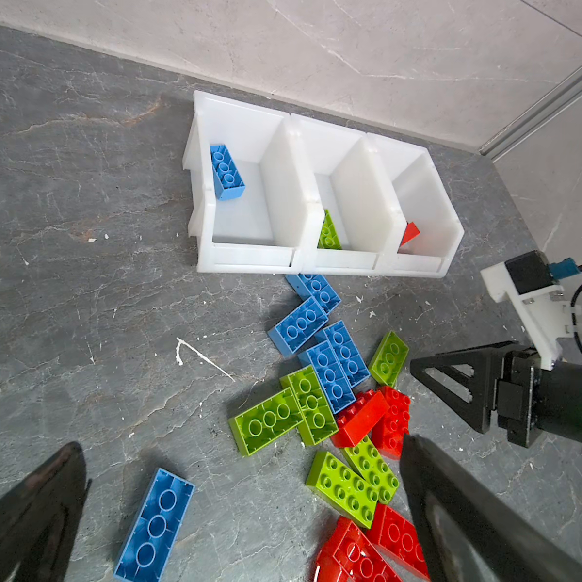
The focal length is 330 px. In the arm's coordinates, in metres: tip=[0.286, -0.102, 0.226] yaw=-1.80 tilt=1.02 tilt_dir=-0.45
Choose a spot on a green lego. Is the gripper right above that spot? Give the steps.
Green lego: at (318, 425)
Spot straight below the gripper: (159, 471)
Offset right in the picture ~ 0.149 m
Offset up in the picture ~ 0.037 m
Picture right, in the arm's axes = (cos(yaw), sin(yaw)) = (cos(-1.80), sin(-1.80)) = (-0.227, -0.974)
Picture up, in the arm's axes = (-sin(yaw), cos(yaw)) = (0.974, -0.227)
Move = offset right * picture right + offset up * picture up = 0.149 * (-0.227, -0.974) + 0.037 * (0.974, -0.227) = (0.002, -0.154) m
Target = tip + move = (0.286, -0.102) + (0.002, -0.154) = (0.288, -0.256) m
Length of the move = sqrt(0.002**2 + (-0.154)**2) = 0.154 m
Lined up (within 0.02 m)? 0.154 >= 0.02, so no
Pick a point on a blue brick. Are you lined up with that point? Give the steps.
Blue brick: at (305, 320)
Spot straight below the gripper: (159, 471)
Offset right in the picture ~ 0.141 m
Offset up in the picture ~ 0.136 m
Picture right, in the arm's axes = (cos(yaw), sin(yaw)) = (cos(-1.80), sin(-1.80)) = (-0.227, -0.974)
Picture up, in the arm's axes = (-sin(yaw), cos(yaw)) = (0.974, -0.227)
Move = offset right * picture right + offset up * picture up = 0.141 * (-0.227, -0.974) + 0.136 * (0.974, -0.227) = (0.100, -0.168) m
Target = tip + move = (0.286, -0.102) + (0.100, -0.168) = (0.386, -0.270) m
Length of the move = sqrt(0.100**2 + (-0.168)**2) = 0.196 m
Lined up (within 0.02 m)? 0.196 >= 0.02, so no
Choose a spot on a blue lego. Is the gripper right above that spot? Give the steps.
Blue lego: at (147, 548)
Spot straight below the gripper: (159, 471)
Offset right in the picture ~ -0.002 m
Offset up in the picture ~ -0.046 m
Picture right, in the arm's axes = (cos(yaw), sin(yaw)) = (cos(-1.80), sin(-1.80)) = (-0.227, -0.974)
Picture up, in the arm's axes = (-sin(yaw), cos(yaw)) = (0.974, -0.227)
Move = offset right * picture right + offset up * picture up = -0.002 * (-0.227, -0.974) + (-0.046) * (0.974, -0.227) = (-0.044, 0.012) m
Target = tip + move = (0.286, -0.102) + (-0.044, 0.012) = (0.242, -0.090) m
Length of the move = sqrt((-0.044)**2 + 0.012**2) = 0.046 m
Lined up (within 0.02 m)? 0.046 >= 0.02, so no
